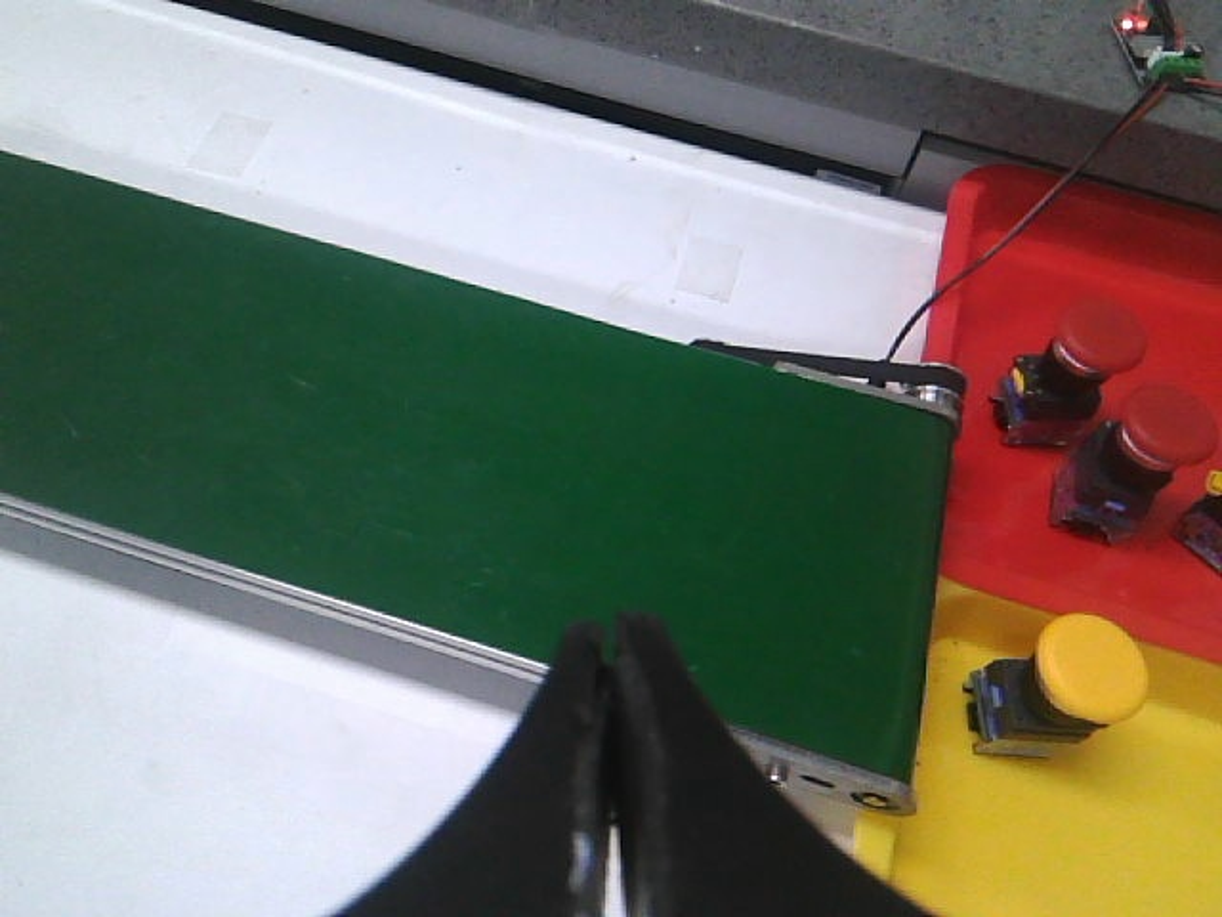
From the yellow tray located at (1110, 826) to the red button located at (1100, 335) it is 0.20 meters.
The real width of the red button located at (1100, 335) is roughly 0.03 meters.
The distance of the yellow button located at (1089, 663) from the red tray located at (1142, 253) is about 0.29 meters.
The red button located at (1100, 335) has a depth from the camera of 0.40 meters.
